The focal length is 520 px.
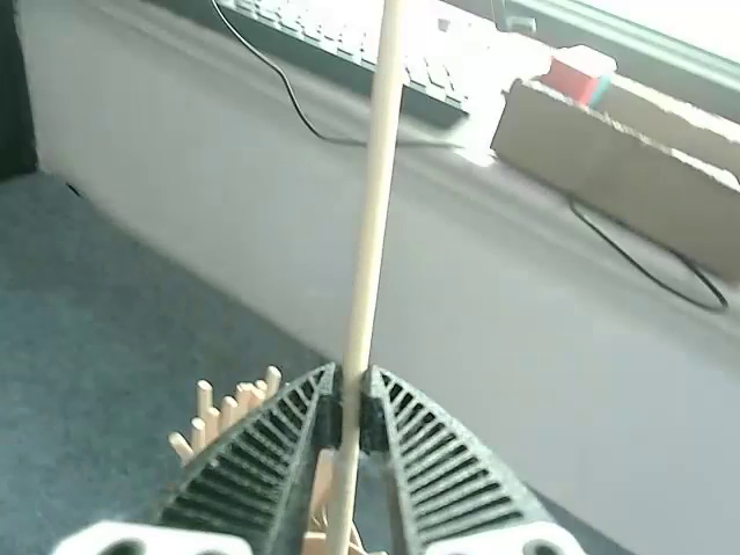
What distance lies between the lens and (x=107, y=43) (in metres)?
0.533

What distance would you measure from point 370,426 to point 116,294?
0.530 metres

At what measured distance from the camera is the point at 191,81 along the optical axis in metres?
0.497

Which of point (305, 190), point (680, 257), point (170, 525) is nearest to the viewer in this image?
point (170, 525)

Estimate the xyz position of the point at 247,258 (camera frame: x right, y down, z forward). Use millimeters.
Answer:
(-133, -20, 569)

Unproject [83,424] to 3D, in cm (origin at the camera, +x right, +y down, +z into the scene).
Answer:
(-23.7, 12.2, 44.1)

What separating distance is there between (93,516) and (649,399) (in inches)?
16.67

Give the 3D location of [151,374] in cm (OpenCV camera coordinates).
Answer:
(-20.6, 9.2, 49.9)

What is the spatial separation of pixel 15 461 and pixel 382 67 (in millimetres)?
437

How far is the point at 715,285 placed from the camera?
314 mm

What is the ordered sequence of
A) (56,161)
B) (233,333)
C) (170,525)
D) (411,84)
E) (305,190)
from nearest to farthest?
(170,525), (411,84), (305,190), (233,333), (56,161)

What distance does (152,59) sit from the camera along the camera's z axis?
0.511 m

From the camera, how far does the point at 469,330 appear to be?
0.456 metres

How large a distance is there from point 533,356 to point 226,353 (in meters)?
0.305

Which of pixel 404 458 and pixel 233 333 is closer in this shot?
pixel 404 458

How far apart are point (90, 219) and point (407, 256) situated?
1.417 feet

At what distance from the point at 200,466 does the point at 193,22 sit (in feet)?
1.419

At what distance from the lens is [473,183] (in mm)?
369

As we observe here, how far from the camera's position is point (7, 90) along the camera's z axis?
63.9cm

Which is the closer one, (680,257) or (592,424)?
(680,257)

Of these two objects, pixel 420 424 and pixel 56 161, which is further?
pixel 56 161

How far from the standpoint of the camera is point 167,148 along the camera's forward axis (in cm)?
55.8

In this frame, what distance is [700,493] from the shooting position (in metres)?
0.410
